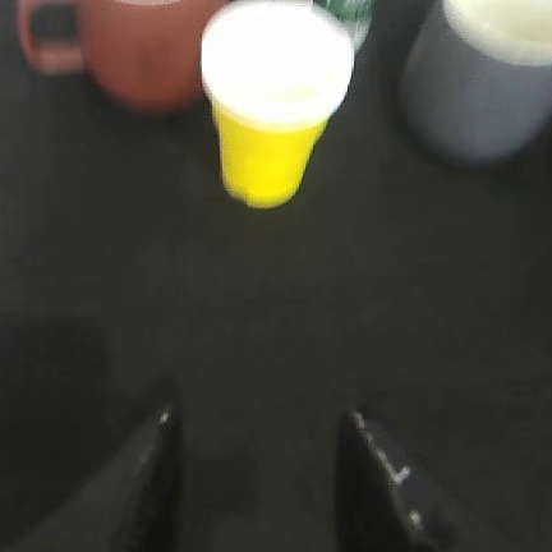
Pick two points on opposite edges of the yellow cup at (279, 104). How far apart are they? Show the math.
Real span ≈ 6.2 cm
Endpoints: (210, 104), (340, 104)
Apparent span = 340 − 210 = 130 px
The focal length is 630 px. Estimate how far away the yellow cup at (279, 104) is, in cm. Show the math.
Distance from the camera = focal length × real span ÷ apparent span = 630 × 6.2 ÷ 130 = 30.0 cm
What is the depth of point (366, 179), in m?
0.37
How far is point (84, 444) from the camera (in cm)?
29.1
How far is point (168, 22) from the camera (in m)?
0.33
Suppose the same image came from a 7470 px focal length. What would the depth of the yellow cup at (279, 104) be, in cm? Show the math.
Distance from the camera = focal length × real span ÷ apparent span = 7470 × 6.2 ÷ 130 = 356.3 cm
